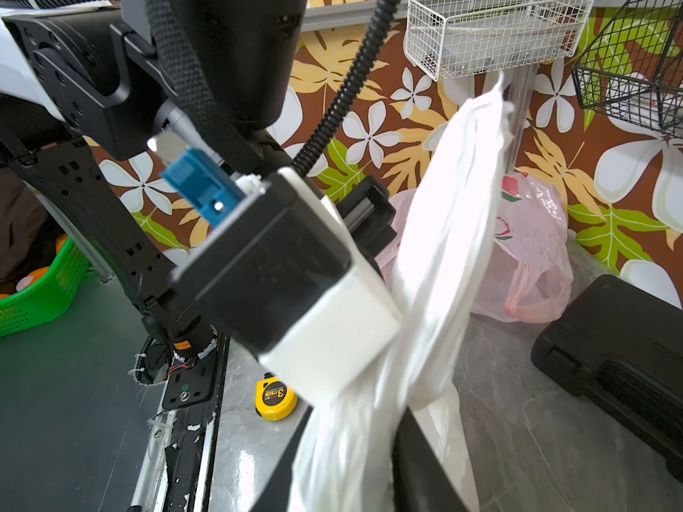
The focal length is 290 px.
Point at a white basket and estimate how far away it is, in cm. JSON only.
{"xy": [471, 30], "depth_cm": 46.1}
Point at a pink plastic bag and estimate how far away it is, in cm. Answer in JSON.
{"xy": [526, 282], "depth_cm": 33.5}
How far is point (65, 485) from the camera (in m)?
0.385
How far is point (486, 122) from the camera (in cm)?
7.9
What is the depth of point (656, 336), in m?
0.379
